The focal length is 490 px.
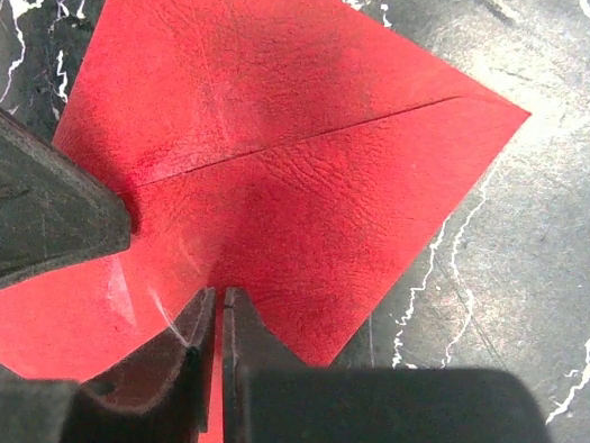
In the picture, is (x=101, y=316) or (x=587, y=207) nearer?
(x=587, y=207)

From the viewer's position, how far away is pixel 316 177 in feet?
0.443

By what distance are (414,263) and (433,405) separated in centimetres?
10.9

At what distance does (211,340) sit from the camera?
0.414ft

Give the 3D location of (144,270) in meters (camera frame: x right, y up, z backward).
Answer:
(-0.048, -0.016, -0.152)

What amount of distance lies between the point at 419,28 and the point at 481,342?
87 mm

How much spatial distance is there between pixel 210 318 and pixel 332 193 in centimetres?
4.7

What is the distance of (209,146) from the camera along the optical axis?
137mm

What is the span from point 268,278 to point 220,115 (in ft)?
0.162

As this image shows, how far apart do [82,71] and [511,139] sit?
0.118 meters

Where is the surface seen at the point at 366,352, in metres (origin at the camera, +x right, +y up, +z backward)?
(0.021, -0.040, -0.150)

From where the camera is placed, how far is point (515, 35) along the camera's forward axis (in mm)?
121

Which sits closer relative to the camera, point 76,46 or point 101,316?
point 76,46

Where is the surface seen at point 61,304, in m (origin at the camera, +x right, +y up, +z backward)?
(-0.082, -0.029, -0.161)

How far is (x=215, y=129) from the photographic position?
0.446 feet

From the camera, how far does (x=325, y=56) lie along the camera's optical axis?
4.99 inches

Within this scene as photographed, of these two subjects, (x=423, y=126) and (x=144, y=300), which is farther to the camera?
(x=144, y=300)

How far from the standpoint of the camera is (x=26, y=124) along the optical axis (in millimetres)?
146

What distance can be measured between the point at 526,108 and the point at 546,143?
0.010 metres

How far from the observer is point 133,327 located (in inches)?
6.28

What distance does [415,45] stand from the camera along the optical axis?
0.124 m
